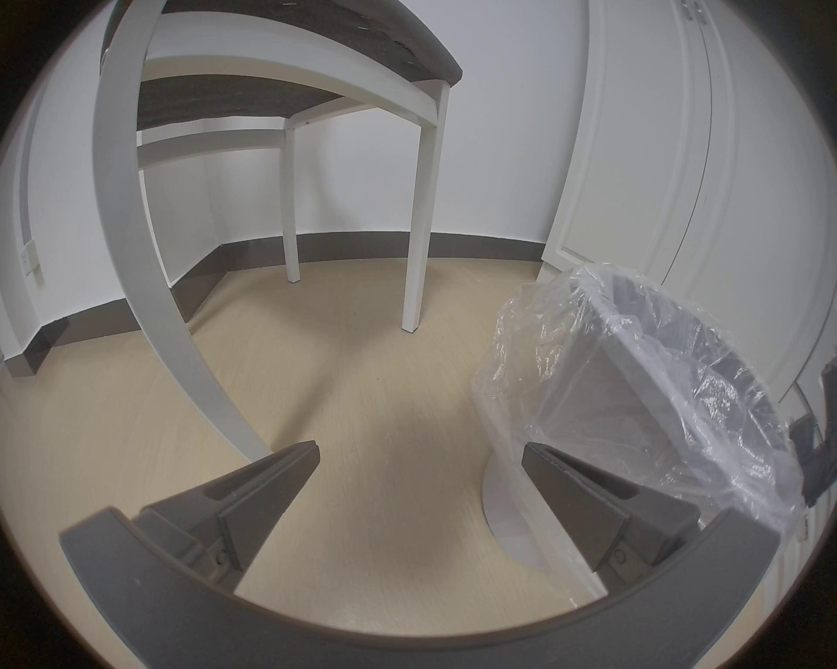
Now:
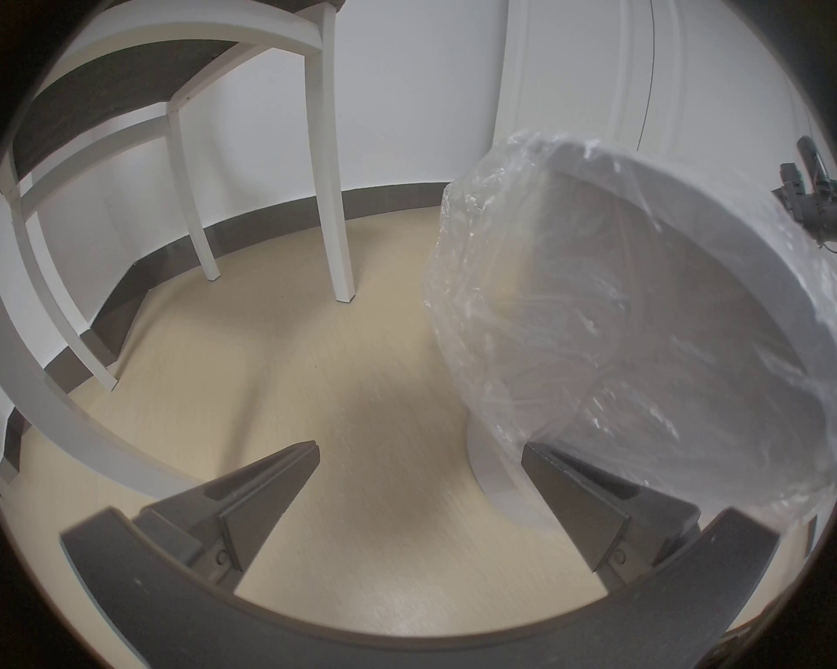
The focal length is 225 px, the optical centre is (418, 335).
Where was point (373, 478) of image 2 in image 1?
[408, 477]
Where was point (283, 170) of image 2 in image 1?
[372, 203]
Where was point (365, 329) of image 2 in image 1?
[423, 358]
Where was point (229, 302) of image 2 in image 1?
[307, 305]
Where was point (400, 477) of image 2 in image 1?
[430, 482]
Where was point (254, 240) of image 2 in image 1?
[334, 257]
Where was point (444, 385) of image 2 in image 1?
[480, 418]
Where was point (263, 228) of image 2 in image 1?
[343, 248]
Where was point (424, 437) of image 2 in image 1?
[456, 455]
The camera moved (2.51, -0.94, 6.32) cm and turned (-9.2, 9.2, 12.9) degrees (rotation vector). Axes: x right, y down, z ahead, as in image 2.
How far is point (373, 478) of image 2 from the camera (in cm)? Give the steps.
In image 1: (408, 477)
Lens distortion: too large to triangulate
Estimated depth: about 19.1 cm
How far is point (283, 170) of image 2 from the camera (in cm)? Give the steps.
In image 1: (372, 203)
Lens distortion: too large to triangulate
Estimated depth: about 46.2 cm
